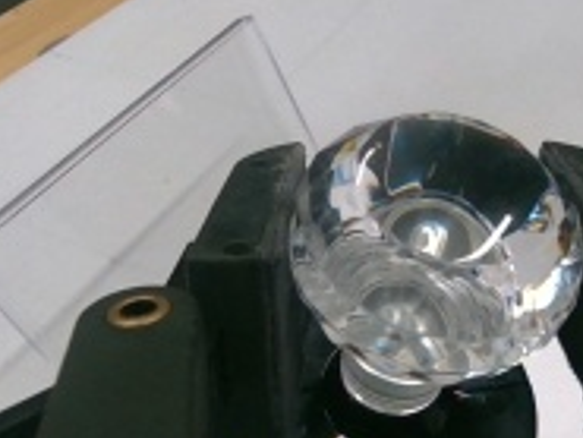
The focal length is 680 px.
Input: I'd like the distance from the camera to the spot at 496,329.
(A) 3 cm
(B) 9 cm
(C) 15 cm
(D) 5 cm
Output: (B) 9 cm
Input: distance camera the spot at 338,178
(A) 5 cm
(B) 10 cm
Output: (B) 10 cm
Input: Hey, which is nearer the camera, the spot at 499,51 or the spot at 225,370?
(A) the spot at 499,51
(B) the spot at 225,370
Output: (B) the spot at 225,370
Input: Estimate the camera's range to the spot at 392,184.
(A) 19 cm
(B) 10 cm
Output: (B) 10 cm
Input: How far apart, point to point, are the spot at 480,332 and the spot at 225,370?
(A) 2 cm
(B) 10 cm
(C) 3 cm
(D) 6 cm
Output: (C) 3 cm
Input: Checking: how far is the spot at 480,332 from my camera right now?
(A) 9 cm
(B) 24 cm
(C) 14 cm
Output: (A) 9 cm
